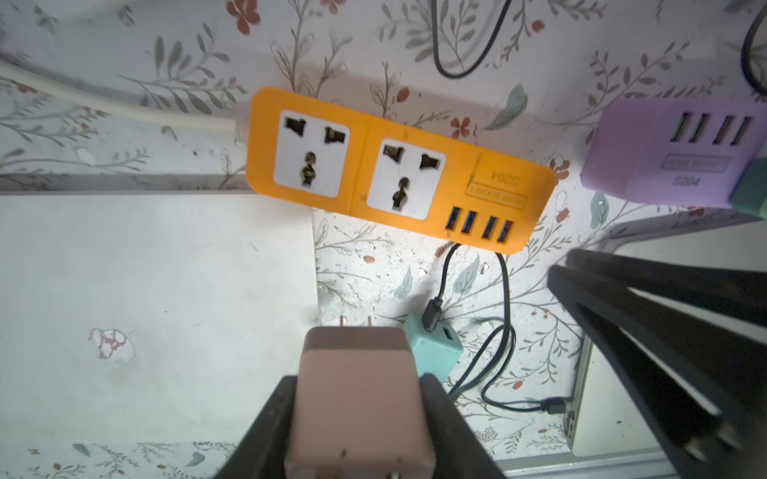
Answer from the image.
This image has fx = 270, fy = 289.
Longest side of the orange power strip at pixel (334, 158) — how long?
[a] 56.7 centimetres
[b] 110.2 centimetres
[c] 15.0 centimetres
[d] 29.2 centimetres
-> c
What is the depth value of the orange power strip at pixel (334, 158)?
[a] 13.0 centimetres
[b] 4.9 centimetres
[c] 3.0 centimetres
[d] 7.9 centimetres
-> a
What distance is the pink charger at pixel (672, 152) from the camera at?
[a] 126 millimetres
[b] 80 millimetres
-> a
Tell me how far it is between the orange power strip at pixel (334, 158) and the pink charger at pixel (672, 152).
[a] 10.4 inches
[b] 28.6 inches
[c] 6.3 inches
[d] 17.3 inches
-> c
